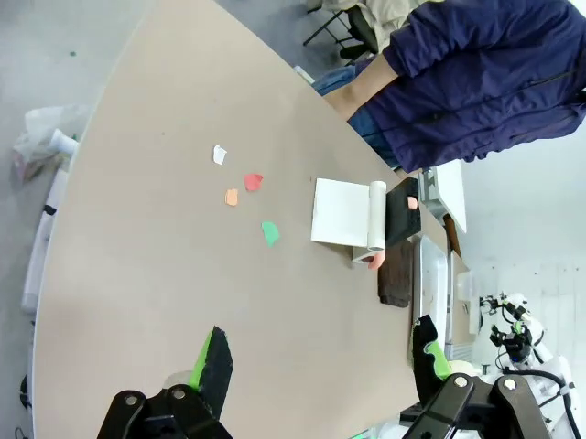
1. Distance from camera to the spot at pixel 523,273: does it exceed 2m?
yep
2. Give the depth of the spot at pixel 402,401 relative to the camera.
around 0.73m
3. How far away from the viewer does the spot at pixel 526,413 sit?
around 0.07m
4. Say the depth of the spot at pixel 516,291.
around 2.94m
